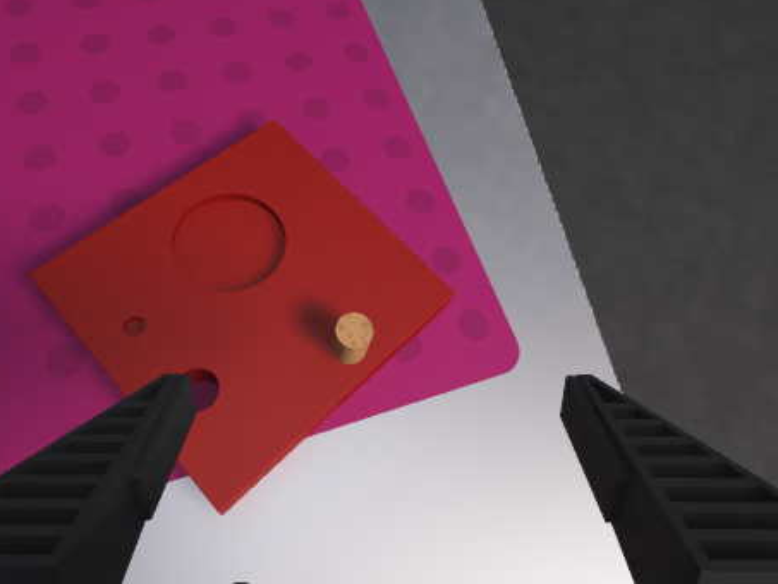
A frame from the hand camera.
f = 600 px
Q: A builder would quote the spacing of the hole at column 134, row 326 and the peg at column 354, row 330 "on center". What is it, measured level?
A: 0.095m.
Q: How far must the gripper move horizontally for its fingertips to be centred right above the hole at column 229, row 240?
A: 0.117m.
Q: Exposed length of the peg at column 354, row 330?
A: 0.023m.
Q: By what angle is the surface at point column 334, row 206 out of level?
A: 0°.
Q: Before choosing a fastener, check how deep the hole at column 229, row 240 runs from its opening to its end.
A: 0.006m.
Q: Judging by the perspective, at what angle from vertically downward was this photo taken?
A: 25°.
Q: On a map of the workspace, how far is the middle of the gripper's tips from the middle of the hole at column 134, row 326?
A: 0.107m.
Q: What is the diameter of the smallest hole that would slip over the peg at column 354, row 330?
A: 0.016m.
